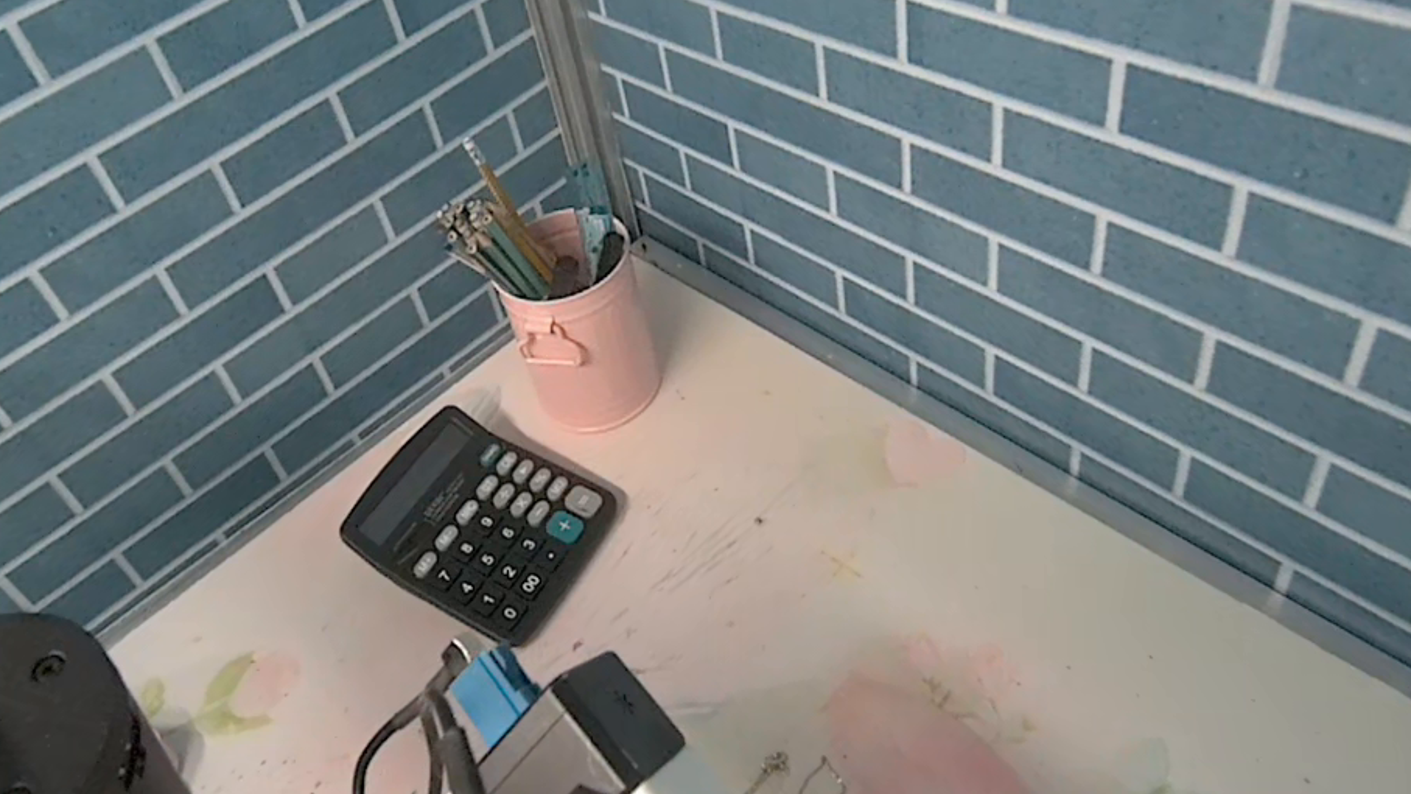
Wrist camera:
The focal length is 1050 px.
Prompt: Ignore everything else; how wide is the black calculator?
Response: 14.9 centimeters.

